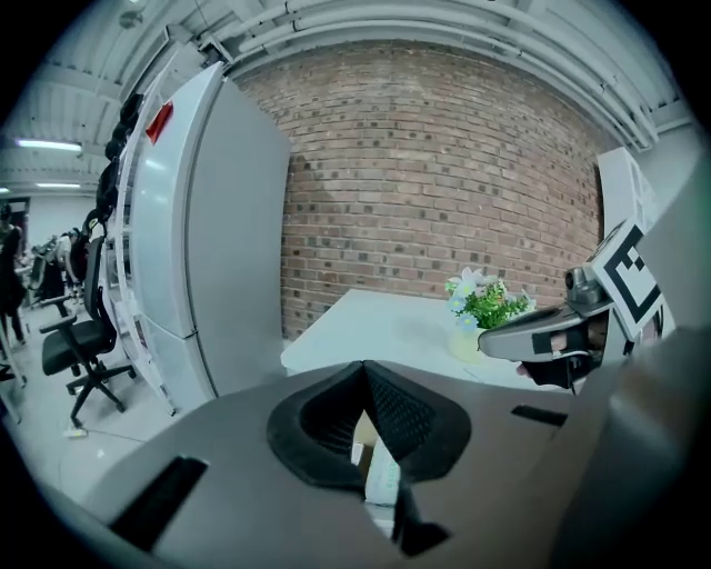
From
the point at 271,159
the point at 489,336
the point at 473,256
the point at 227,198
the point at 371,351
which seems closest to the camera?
the point at 489,336

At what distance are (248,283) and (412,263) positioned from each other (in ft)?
2.394

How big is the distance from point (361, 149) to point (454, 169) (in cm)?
46.9

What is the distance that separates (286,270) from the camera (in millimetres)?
890

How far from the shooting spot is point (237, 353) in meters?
0.549

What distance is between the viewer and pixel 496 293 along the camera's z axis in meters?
0.264

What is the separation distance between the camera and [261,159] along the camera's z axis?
534 millimetres

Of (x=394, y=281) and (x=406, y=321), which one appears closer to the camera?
(x=406, y=321)

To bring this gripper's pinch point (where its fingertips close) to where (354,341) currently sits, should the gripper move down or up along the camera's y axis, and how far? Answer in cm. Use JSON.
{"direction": "down", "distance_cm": 8.3}

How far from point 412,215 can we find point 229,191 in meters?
0.746

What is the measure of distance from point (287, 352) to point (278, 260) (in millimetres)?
609

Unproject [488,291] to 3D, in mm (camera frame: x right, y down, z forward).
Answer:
(257, 19, 280)

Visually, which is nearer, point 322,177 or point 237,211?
point 237,211

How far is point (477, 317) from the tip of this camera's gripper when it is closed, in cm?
28.6

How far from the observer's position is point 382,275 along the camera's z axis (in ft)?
2.665

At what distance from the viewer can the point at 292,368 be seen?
269mm

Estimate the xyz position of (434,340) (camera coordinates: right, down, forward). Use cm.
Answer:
(19.5, 14.7, 38.5)

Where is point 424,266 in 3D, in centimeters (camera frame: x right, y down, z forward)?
(32.6, -7.6, 77.2)

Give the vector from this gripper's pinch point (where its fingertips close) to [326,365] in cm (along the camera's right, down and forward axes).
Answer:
(-6.4, 9.7, 17.1)

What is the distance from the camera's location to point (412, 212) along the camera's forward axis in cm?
73.5

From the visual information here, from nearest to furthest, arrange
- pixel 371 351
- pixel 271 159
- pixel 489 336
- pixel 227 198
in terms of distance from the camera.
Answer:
1. pixel 489 336
2. pixel 371 351
3. pixel 227 198
4. pixel 271 159

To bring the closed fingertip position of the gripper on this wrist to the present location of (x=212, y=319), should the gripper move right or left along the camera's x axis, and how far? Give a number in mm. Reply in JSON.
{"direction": "left", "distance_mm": 477}

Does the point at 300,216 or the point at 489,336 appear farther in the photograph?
the point at 300,216

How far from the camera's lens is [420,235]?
74.9 centimetres

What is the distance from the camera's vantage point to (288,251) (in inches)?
34.18

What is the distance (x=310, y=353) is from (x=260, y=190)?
2.152ft

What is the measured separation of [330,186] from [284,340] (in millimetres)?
935
